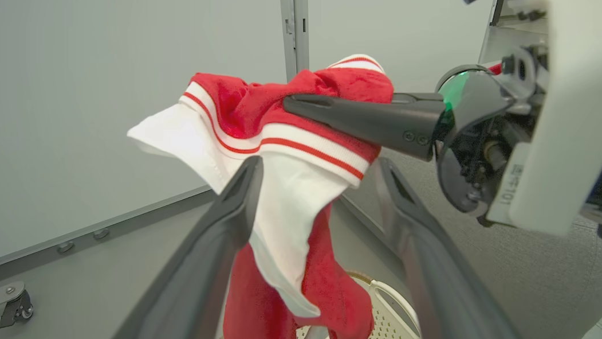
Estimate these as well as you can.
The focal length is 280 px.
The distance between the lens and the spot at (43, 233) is 69.8 centimeters.
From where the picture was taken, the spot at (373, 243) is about 77.1 centimeters away.
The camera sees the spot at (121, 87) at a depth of 64.9 centimeters.
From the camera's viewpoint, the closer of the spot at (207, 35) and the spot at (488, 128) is the spot at (488, 128).
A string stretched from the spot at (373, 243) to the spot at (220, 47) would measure 66.3 centimeters.
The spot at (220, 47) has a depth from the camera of 72.0 centimeters.
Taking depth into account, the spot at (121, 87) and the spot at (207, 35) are 23.6 centimeters apart.
